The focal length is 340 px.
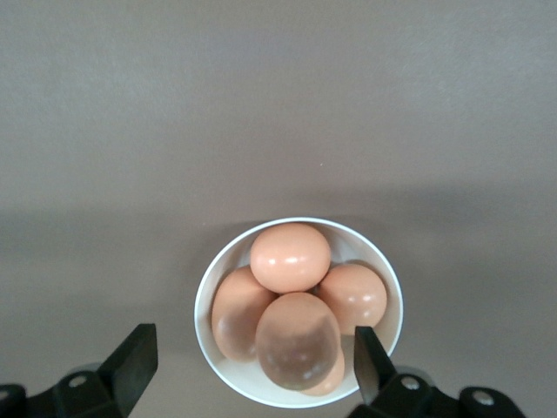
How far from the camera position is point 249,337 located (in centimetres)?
18.6

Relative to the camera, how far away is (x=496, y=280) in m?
0.238

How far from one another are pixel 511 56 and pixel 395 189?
4.24 inches

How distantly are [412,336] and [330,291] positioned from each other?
0.327ft

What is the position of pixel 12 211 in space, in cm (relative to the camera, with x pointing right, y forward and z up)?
(-17.5, 21.8, -0.1)

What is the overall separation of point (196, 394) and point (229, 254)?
0.412 feet

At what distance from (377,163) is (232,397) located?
20.0 cm

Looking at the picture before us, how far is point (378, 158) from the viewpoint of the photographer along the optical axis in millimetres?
218

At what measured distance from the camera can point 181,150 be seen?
0.214 m

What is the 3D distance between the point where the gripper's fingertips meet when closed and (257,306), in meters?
0.026

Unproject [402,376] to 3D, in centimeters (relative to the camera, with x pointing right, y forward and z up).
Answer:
(3.9, 10.8, -5.4)

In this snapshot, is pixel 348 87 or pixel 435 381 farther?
pixel 435 381

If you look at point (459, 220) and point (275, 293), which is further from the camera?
point (459, 220)

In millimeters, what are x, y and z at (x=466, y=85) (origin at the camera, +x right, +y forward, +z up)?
(118, 211, 79)

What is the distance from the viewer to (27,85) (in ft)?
0.666

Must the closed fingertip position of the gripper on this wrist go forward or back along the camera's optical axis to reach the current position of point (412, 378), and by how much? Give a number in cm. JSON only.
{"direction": "back", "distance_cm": 5.9}

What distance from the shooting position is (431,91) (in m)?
0.211

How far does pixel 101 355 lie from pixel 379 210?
22.2 cm

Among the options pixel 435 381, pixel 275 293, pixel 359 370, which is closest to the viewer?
pixel 359 370

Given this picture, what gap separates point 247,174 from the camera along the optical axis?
0.715ft

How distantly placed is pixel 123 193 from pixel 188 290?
0.078 meters

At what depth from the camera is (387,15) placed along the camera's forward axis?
0.661ft

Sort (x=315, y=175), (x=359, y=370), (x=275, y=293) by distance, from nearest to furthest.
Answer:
(x=359, y=370) < (x=275, y=293) < (x=315, y=175)

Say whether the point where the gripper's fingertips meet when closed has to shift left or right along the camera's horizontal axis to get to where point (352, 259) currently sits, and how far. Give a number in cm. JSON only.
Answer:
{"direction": "right", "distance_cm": 5.4}

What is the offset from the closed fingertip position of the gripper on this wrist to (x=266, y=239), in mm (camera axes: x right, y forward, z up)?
(3, 18, 44)

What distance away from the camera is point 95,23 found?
19.7cm
